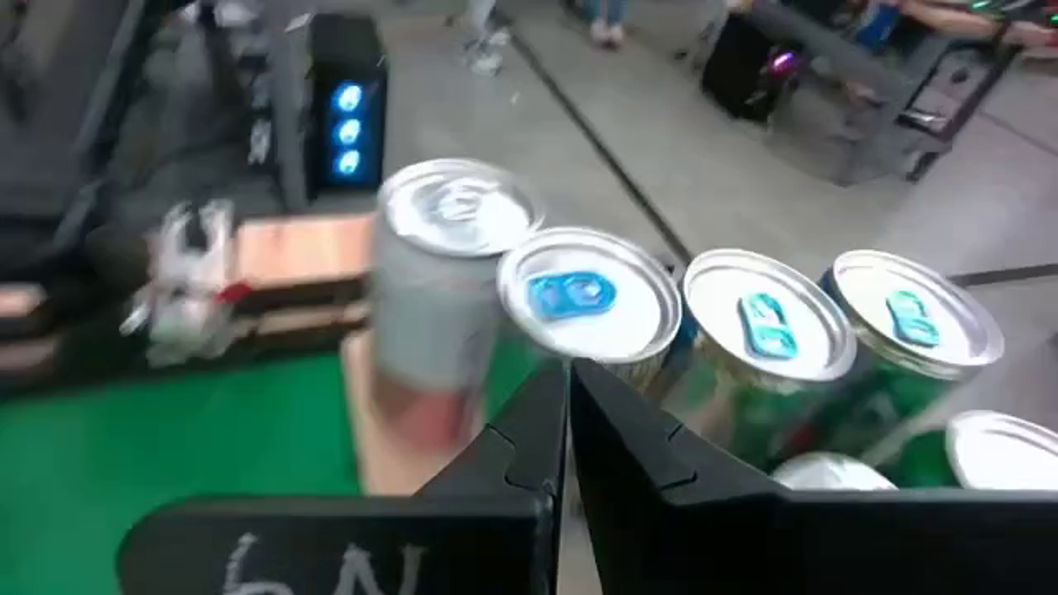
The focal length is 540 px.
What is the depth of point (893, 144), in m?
2.840
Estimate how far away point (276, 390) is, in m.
0.432
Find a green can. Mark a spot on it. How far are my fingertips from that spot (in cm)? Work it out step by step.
Where the fingertips would meet: pixel (578, 384), depth ≈ 10.9 cm
Green can: pixel (772, 339), depth ≈ 16.9 cm
Forward = object depth - fingertip depth = 16.9 - 10.9 = 6.0 cm
Right of the fingertips ≈ 6.7 cm
Down from the fingertips ≈ -0.4 cm
Total distance = sqrt(forward^2 + right^2 + down^2) = sqrt(6.0^2 + 6.7^2 + (-0.4)^2) = 9.0 cm
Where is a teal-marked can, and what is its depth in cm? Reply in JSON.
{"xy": [928, 331], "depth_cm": 18.3}
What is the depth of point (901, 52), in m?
2.542
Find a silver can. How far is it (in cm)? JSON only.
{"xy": [460, 214], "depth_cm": 20.1}
